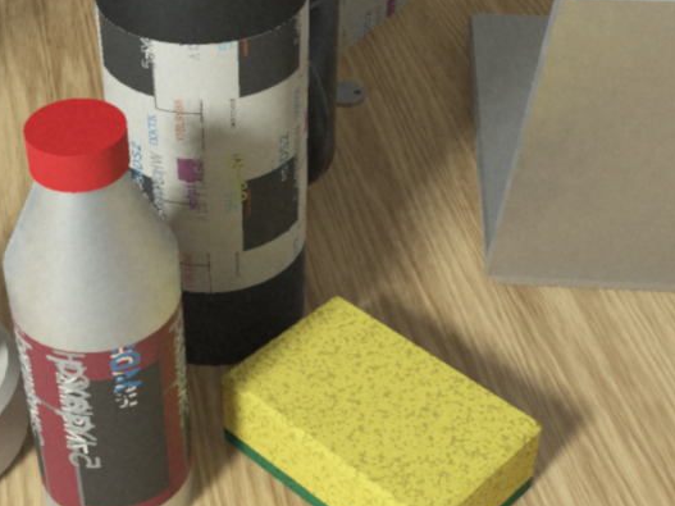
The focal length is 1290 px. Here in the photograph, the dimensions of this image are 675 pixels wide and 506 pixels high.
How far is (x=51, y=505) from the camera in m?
0.452

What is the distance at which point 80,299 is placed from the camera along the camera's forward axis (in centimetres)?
37.9

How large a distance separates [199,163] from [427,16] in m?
0.322

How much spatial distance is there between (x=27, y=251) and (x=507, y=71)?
36.0 cm

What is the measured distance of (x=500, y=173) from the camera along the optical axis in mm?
607

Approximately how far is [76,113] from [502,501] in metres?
0.206

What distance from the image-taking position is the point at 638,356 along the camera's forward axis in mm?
533

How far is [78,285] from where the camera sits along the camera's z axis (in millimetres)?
377

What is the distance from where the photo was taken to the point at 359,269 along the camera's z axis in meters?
0.570

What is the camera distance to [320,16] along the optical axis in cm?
56.2

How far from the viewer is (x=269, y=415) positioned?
0.458m

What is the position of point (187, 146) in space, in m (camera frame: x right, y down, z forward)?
(-0.053, -0.037, 0.451)

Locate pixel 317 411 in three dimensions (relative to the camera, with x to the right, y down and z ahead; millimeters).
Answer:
(-7, 56, 457)

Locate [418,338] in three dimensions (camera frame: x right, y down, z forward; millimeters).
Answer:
(33, 36, 537)

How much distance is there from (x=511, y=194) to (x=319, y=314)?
0.283 ft

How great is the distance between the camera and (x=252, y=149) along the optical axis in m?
0.458

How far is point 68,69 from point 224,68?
28.3cm
